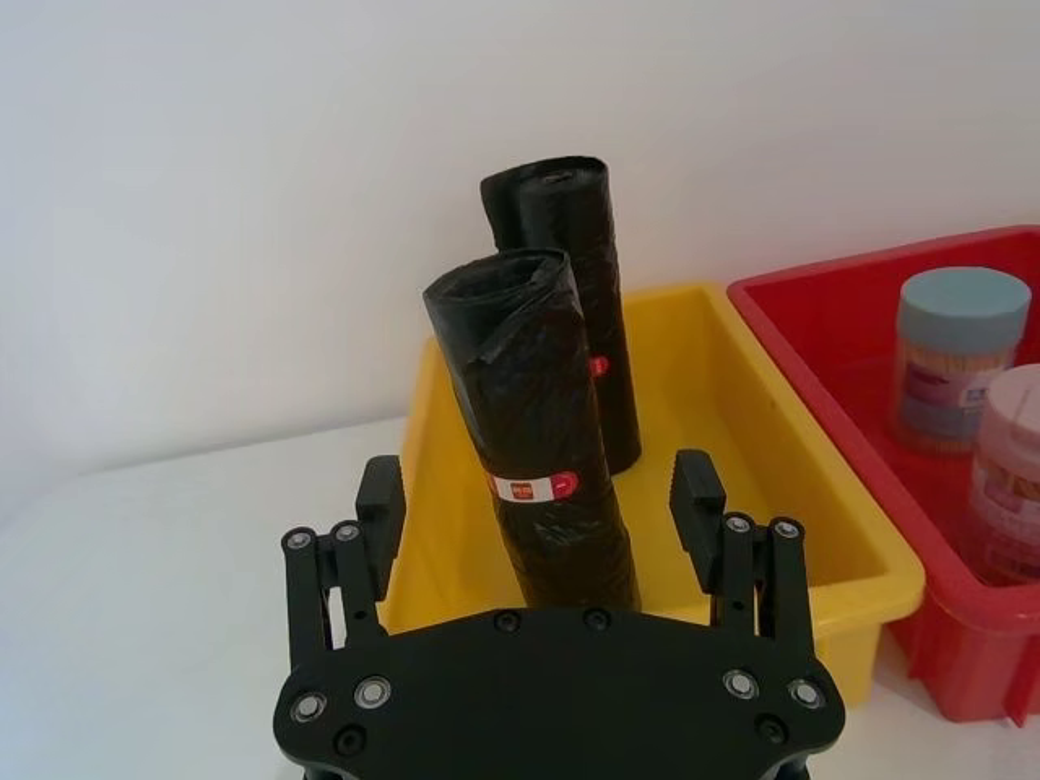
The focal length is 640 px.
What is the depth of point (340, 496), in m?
0.390
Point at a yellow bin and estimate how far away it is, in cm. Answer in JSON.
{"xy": [712, 394], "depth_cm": 38.0}
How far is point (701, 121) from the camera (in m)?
0.360
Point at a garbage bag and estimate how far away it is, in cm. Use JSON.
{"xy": [507, 320], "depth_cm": 18.4}
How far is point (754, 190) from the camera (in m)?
0.384
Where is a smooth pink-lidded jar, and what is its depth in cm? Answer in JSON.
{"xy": [1001, 543], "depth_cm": 22.7}
